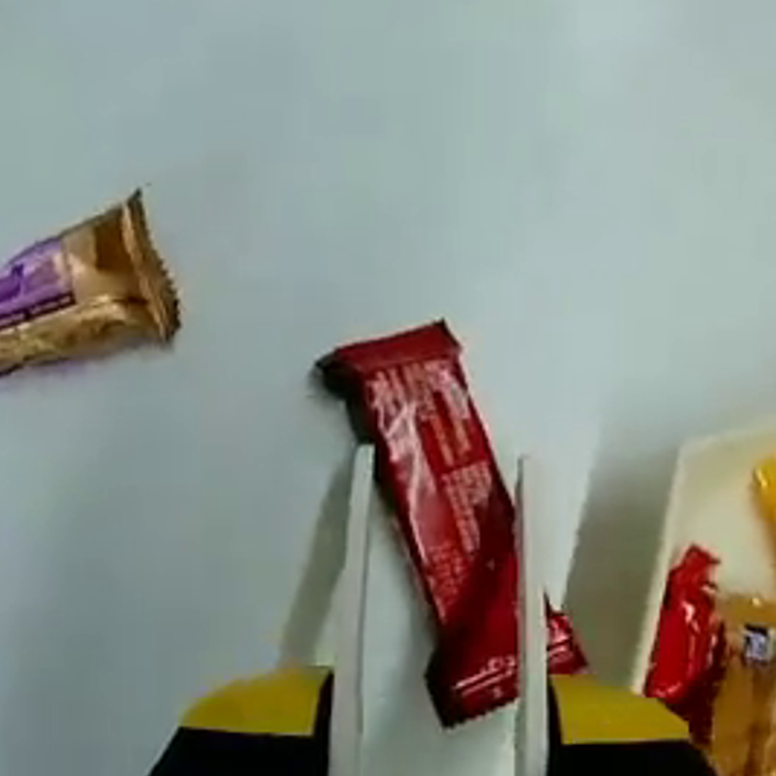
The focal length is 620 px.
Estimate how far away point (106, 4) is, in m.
0.182
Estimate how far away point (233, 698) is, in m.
0.088
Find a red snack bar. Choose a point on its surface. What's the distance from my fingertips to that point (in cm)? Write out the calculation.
Where the fingertips would meet: at (471, 651), depth ≈ 12.8 cm
Red snack bar: at (402, 388), depth ≈ 14.3 cm
Forward = object depth - fingertip depth = 14.3 - 12.8 = 1.5 cm
Right of the fingertips ≈ -1.5 cm
Down from the fingertips ≈ -5.8 cm
Distance = √(forward² + right² + down²) = √(1.5² + (-1.5)² + (-5.8)²) = 6.2 cm
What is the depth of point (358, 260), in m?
0.165
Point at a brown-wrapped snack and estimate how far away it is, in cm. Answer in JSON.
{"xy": [85, 292], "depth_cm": 13.3}
